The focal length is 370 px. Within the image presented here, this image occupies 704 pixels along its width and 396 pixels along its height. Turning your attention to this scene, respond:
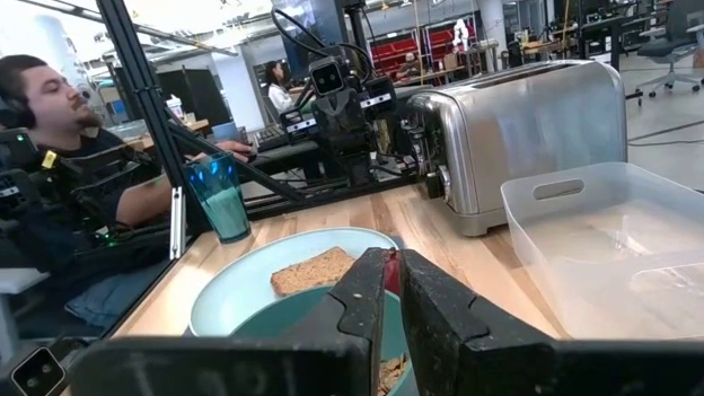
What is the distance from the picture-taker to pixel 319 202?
0.789 metres

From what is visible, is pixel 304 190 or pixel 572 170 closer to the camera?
pixel 572 170

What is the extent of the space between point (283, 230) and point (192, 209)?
0.228m

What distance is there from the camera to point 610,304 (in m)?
0.318

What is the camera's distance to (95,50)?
440.9cm

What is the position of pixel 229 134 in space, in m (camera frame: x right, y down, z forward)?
(-0.429, -0.221, 1.297)

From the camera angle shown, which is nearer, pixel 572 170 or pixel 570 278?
pixel 570 278

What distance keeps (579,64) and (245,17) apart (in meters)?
5.004

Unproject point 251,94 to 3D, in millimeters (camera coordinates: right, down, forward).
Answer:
(-1356, -1395, 4969)

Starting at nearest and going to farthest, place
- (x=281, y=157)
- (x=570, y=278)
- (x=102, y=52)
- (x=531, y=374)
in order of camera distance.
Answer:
(x=531, y=374) → (x=570, y=278) → (x=281, y=157) → (x=102, y=52)

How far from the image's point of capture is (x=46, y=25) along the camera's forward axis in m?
4.069

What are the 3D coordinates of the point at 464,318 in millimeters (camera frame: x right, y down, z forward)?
(20, 22, 65)

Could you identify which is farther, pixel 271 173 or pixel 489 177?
pixel 271 173

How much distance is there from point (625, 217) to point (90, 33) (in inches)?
218.02

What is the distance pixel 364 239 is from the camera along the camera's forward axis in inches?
21.15

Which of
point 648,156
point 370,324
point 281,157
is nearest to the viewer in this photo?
point 370,324

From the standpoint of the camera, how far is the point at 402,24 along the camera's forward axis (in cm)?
483.3

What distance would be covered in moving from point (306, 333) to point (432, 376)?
0.036m

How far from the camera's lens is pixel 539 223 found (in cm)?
44.7

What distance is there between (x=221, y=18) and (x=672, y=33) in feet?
18.233

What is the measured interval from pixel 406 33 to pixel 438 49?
47.0cm

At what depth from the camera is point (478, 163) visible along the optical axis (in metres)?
0.462

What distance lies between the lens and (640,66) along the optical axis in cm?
519.7
